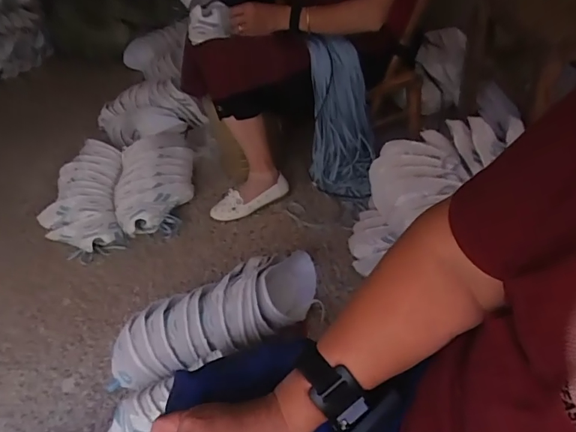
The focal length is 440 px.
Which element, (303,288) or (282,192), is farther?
(282,192)

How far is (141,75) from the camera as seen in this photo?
2134 mm

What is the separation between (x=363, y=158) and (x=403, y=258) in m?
0.934

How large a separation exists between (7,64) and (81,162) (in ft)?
5.085

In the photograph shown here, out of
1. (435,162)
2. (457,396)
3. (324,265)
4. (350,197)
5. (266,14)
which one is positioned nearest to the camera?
(457,396)

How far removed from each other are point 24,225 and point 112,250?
1.274 feet

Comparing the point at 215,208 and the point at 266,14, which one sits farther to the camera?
the point at 215,208

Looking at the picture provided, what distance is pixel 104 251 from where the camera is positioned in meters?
1.231

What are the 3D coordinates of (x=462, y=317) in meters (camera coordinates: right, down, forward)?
(0.136, 0.079, 0.343)

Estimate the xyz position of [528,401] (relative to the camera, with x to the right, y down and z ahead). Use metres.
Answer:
(0.138, 0.106, 0.253)

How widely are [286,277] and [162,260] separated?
1.309 feet

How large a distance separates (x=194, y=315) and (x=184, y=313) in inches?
0.81

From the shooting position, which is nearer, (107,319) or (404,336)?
(404,336)

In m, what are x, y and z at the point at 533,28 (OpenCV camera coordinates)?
(0.593, -0.453, 1.064)

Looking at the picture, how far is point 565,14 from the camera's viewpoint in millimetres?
1033

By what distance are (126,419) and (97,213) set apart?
0.631 metres

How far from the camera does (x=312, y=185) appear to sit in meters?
1.280

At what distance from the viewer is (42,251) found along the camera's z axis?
1283 millimetres

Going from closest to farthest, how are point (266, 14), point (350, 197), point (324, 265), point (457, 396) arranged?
point (457, 396) → point (266, 14) → point (324, 265) → point (350, 197)

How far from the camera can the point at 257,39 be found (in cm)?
102.5

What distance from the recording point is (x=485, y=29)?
1096 millimetres

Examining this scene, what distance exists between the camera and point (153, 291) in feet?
3.733

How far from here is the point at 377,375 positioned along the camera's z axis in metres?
0.351
